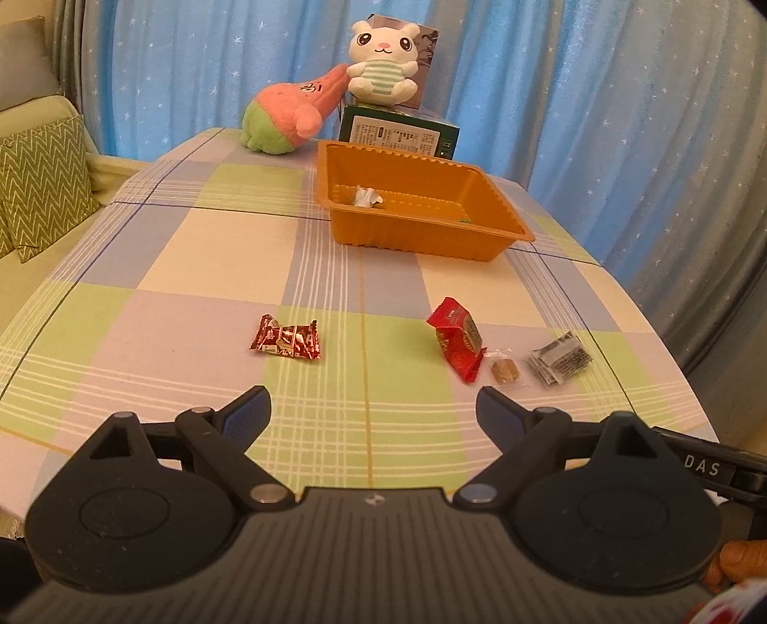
Operator: Need the farther of the larger red packet and the white plush bunny from the camera.
Robot: The white plush bunny.
Operator: Quick one: the green box or the orange tray, which is farther out from the camera?
Robot: The green box.
Operator: In this picture, how far from the camera is the red foil candy?
Robot: About 0.272 m.
